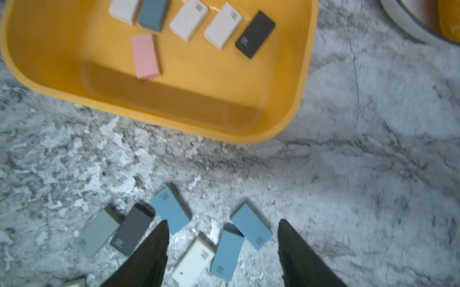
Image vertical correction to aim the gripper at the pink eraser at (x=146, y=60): up
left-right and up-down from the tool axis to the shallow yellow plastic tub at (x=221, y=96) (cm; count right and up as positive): [-0.5, 4.4]
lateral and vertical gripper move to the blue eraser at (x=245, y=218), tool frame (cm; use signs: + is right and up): [2.2, -6.5]
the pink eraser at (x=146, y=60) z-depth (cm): 18.5
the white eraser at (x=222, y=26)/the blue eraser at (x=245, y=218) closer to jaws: blue eraser
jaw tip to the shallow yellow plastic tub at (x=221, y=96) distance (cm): 14.3
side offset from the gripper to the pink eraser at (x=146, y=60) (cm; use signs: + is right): -9.1
